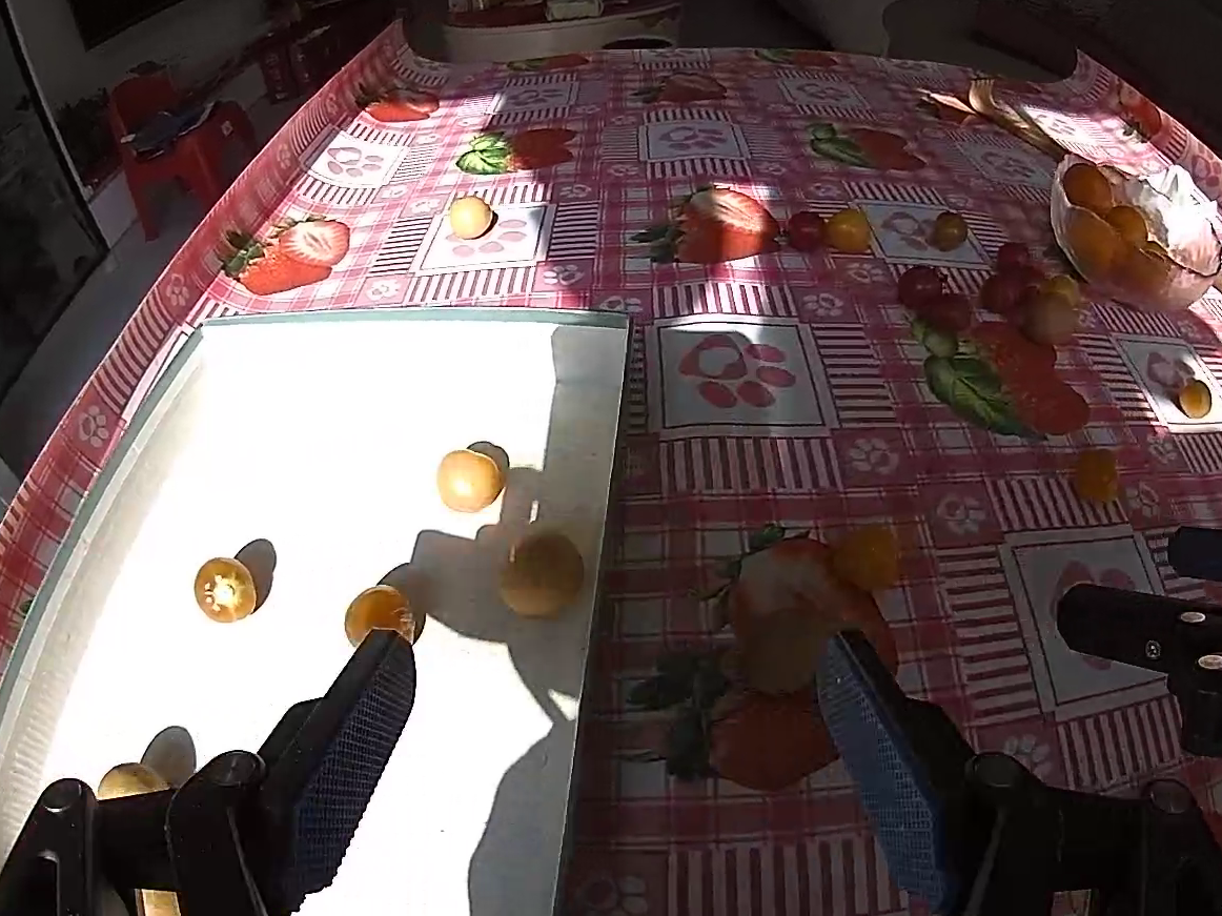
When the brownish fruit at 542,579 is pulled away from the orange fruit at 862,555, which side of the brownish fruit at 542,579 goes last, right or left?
Right
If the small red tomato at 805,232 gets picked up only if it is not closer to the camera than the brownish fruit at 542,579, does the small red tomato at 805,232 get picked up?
Yes
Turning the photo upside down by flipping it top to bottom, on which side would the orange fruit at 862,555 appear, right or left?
Right
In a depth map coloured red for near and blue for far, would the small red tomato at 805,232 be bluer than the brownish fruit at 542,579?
Yes
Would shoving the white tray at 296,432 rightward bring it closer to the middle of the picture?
Yes
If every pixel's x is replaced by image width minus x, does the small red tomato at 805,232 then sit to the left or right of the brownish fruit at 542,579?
Left
